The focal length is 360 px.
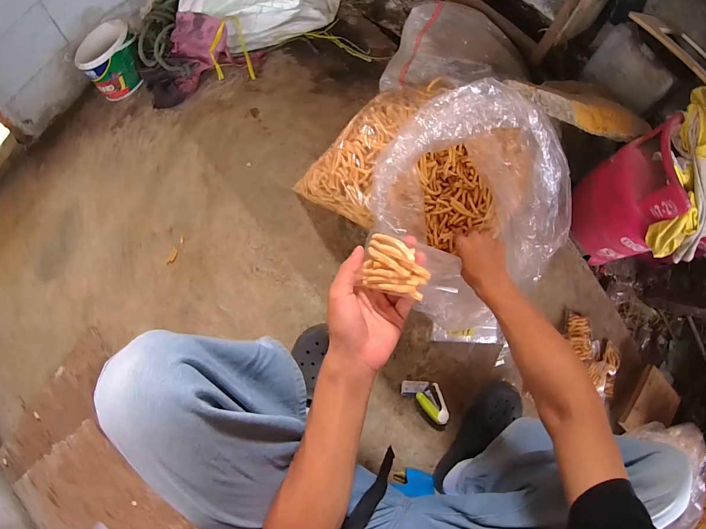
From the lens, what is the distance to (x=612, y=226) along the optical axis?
1.903 ft

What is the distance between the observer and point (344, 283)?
1.215ft

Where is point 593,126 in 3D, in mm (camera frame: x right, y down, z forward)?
(468, -267, 549)

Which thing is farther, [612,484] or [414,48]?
[414,48]

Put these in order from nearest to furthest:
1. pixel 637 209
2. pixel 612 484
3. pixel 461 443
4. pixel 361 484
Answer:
pixel 612 484 < pixel 361 484 < pixel 637 209 < pixel 461 443

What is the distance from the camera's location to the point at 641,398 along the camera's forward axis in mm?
610

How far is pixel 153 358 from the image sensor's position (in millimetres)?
243

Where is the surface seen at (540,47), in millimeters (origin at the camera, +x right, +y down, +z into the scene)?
(497, -579, 738)

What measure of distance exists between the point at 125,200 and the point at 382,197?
65.9cm

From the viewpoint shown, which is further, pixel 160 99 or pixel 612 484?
pixel 160 99

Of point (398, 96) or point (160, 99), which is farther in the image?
point (160, 99)

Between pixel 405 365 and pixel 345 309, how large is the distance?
404 millimetres

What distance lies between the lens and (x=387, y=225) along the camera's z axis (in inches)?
20.78

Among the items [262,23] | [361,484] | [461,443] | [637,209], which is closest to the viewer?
[361,484]

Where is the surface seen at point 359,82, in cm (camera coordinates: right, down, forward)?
(1.2, -46.4, 83.8)

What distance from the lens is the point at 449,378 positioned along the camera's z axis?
0.707 m

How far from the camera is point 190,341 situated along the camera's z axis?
1.024 feet

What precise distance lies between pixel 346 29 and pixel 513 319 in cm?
88.4

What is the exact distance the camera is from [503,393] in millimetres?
661

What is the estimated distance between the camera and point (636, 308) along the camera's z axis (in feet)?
2.505

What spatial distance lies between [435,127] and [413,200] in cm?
13.6

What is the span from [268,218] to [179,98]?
44.7 cm

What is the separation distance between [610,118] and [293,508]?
0.825 meters
